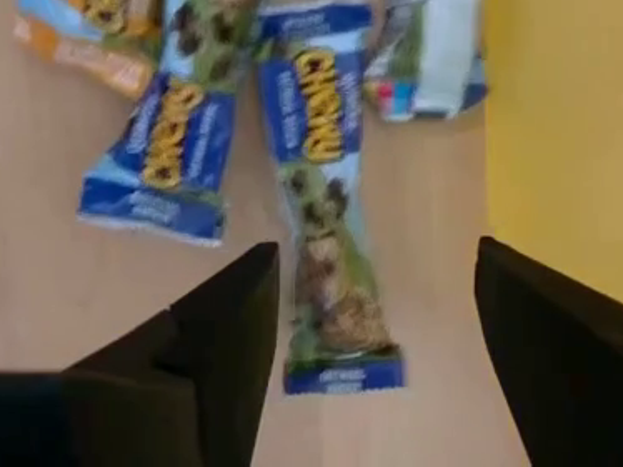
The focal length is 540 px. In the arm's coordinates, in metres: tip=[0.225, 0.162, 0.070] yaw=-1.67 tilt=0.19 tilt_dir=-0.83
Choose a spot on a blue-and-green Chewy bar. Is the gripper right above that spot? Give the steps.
Blue-and-green Chewy bar: at (330, 200)
Where the gripper would land: (336, 188)
Gap right in the picture ≈ -0.003 m
Gap up in the picture ≈ -0.003 m
Picture right, in the arm's axes = (cos(yaw), sin(yaw)) = (cos(-1.67), sin(-1.67)) = (-0.099, -0.995)
Picture up, in the arm's axes = (-sin(yaw), cos(yaw)) = (0.995, -0.099)
Move = gap right × picture right + gap up × picture up = -0.003 × (-0.099, -0.995) + (-0.003) × (0.995, -0.099) = (-0.003, 0.003) m
Target = tip + move = (0.225, 0.162) + (-0.003, 0.003) = (0.222, 0.165) m
Distance to move = √((-0.003)² + 0.003²) = 0.004 m
Lined up (within 0.02 m)? 0.004 < 0.02, so yes
